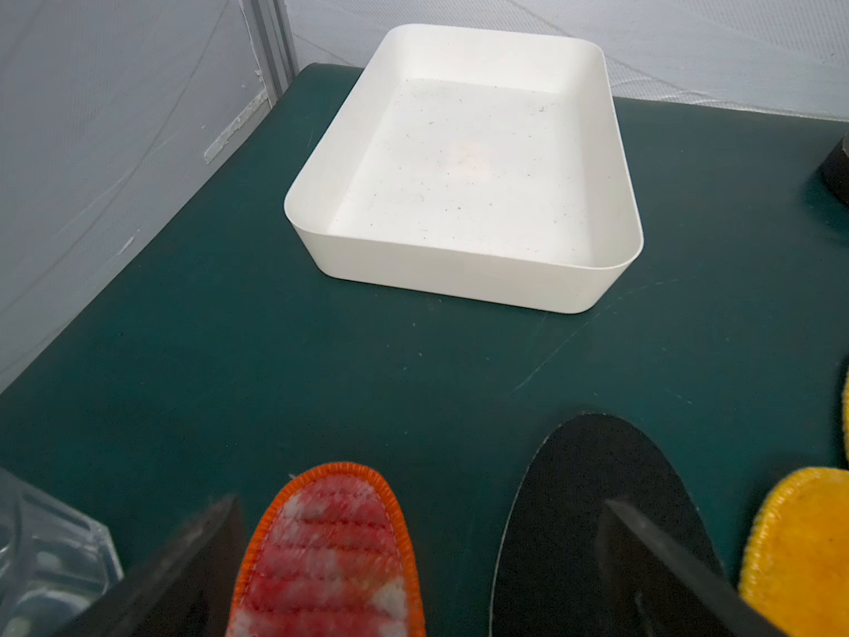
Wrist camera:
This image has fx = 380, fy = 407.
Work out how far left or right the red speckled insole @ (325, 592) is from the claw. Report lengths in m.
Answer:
0.034 m to the left
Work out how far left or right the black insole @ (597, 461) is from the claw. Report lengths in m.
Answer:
0.072 m to the right
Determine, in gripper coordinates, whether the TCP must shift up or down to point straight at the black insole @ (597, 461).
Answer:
down
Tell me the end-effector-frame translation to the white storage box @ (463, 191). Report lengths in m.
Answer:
0.029 m to the right / 0.040 m up / 0.217 m forward
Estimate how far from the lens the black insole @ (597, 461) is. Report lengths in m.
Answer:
0.156 m
